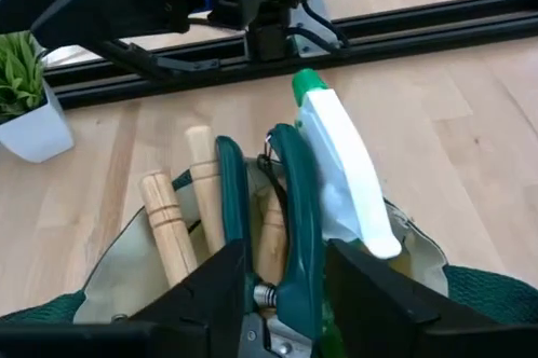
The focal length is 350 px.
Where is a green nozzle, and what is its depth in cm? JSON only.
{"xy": [307, 82], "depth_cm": 15.9}
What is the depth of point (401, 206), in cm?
31.7
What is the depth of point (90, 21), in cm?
18.3
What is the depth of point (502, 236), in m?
0.29
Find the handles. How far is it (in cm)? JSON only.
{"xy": [305, 279], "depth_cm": 14.6}
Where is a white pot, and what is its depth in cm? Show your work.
Position in the image: (30, 133)
Opposite edges: (14, 153), (62, 110)
Apparent span = sqrt((62 - 14)^2 + (153 - 110)^2) = 64 px
Actual span ≈ 6.9 cm
Distance = focal length * actual span / apparent span = 350 * 6.9 / 64 = 37.7 cm
